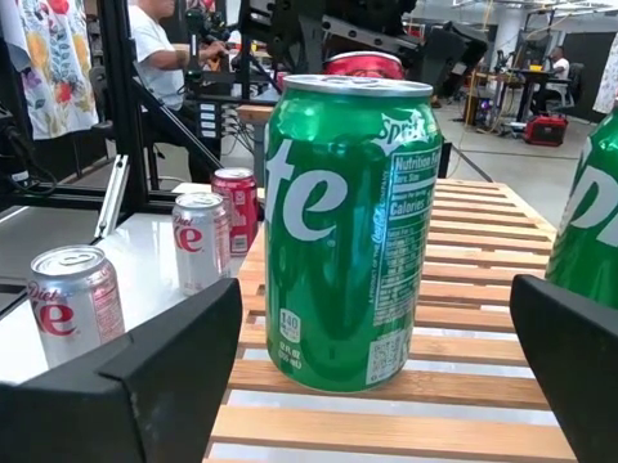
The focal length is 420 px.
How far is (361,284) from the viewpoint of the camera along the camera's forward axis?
0.501 feet

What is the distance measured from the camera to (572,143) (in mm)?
4854

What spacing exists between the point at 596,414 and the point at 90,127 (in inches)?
159.57

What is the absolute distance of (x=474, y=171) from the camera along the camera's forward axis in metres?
3.740

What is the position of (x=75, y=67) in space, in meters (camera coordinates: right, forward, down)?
(-1.790, 3.329, -1.262)

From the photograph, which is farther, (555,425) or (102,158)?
(102,158)

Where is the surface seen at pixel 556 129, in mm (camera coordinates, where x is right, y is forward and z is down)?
(2811, 4545, -1164)

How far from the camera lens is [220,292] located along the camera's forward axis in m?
0.096

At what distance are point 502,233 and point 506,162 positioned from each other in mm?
4078

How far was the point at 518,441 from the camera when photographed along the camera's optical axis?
0.160 m

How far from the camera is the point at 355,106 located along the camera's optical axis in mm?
133

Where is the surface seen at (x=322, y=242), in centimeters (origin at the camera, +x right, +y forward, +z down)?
(0.5, 14.7, 0.4)

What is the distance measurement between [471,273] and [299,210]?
18.5 centimetres

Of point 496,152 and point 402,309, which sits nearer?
point 402,309

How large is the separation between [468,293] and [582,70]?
226.86 inches

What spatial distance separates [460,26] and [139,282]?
0.494 m

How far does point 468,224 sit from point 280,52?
214mm

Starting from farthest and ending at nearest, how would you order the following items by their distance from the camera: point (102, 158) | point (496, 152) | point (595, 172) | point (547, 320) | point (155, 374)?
point (496, 152) > point (102, 158) > point (595, 172) > point (547, 320) > point (155, 374)

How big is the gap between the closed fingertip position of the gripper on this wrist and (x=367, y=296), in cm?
4.8

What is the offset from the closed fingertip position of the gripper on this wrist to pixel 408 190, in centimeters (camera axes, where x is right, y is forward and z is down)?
(1.6, 3.2, -3.2)

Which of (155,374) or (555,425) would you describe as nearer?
(155,374)

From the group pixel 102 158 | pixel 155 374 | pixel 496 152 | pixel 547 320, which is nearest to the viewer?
pixel 155 374

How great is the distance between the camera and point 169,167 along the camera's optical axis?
9.605 feet

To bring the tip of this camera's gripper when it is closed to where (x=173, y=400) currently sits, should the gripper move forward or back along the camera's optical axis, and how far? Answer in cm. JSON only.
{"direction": "back", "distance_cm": 3.5}

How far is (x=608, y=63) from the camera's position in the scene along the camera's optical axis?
454.1 centimetres

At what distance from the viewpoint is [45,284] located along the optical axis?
1.165ft

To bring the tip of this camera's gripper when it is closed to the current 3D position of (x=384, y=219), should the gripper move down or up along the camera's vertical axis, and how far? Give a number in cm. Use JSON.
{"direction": "up", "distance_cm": 2.3}
